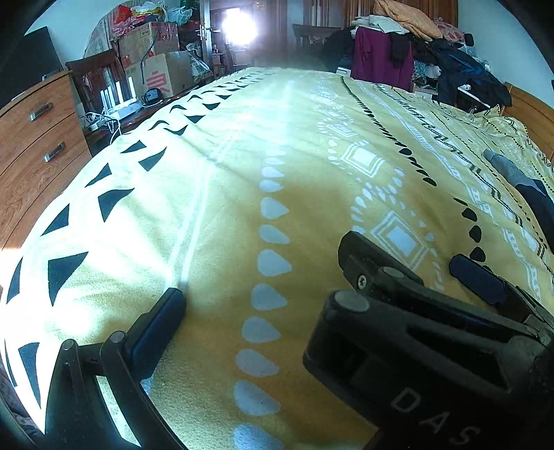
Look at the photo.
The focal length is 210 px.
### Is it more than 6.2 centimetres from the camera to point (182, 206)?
yes

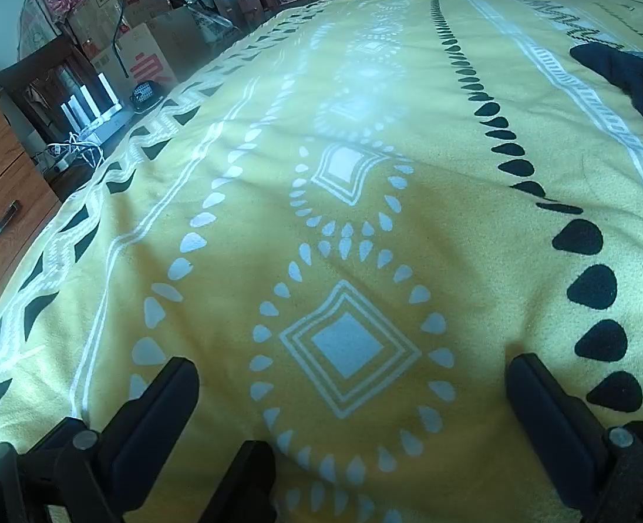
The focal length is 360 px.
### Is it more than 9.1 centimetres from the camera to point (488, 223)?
yes

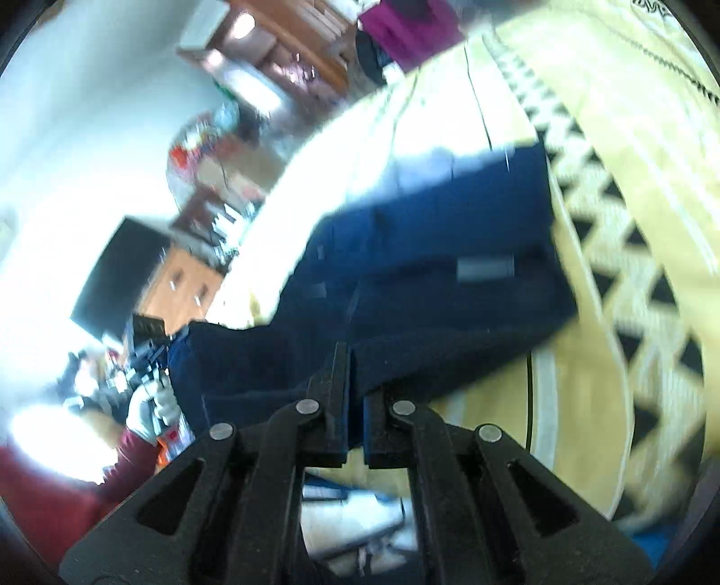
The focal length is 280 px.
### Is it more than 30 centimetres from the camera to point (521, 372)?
no

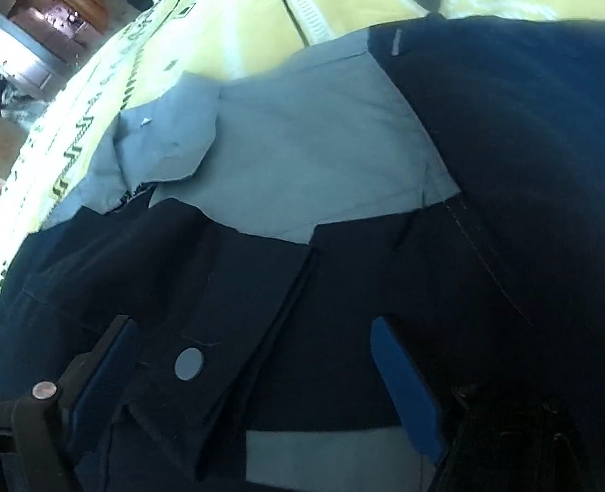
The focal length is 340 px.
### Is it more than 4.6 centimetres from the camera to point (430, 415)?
yes

